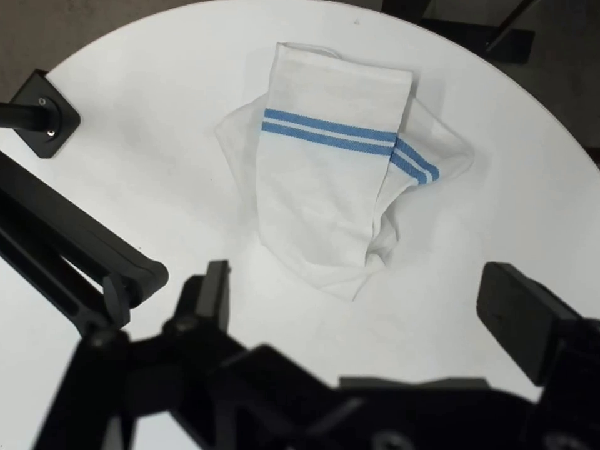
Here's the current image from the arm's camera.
Prompt: What's the depth of the cloth at 328,182 in this frame?
A. 51.6 cm B. 232.5 cm C. 493.6 cm D. 109.5 cm
Response: A

Prompt: How far does the spot at 550,98 sit from the cloth at 328,182?
A. 87.2 cm B. 41.9 cm
Response: A

Prompt: The spot at 119,333 is how far from the camera?
A. 20.8 cm B. 10.8 cm
Response: B

Prompt: i need the depth for the spot at 190,58
A. 27.2 cm B. 52.0 cm
Response: B

Prompt: What's the distance from my viewpoint to the spot at 525,226?
A. 49.4 cm B. 7.2 cm C. 26.0 cm D. 13.7 cm
Response: A

Prompt: Work out how far the spot at 550,98 is from the camera's viewpoint.
A. 455.8 cm B. 913.4 cm C. 113.5 cm D. 227.5 cm
Response: C

Prompt: Seen from the camera, which is farther off, the spot at 276,432 or the spot at 127,138?
A. the spot at 276,432 B. the spot at 127,138
Response: B

Prompt: Let me know the depth of the spot at 295,327.
A. 54.3 cm B. 19.2 cm C. 11.4 cm D. 32.3 cm
Response: A

